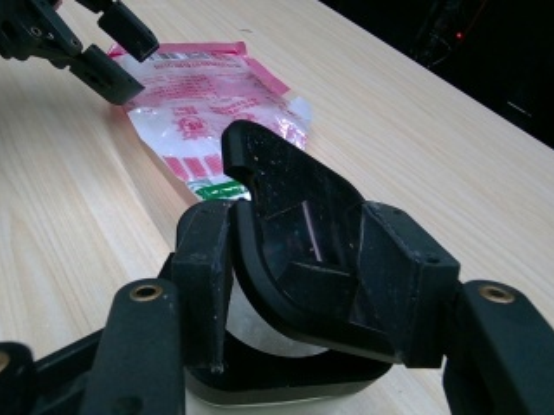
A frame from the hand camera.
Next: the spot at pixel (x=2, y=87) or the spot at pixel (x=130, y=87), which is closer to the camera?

the spot at pixel (x=130, y=87)

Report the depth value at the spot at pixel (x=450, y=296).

7.4 cm

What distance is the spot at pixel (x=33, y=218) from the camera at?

21.6 cm

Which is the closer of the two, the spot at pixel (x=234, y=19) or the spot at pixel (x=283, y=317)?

the spot at pixel (x=283, y=317)

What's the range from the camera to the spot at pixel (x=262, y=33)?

48.5 cm

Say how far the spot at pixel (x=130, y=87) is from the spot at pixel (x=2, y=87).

13.7 cm

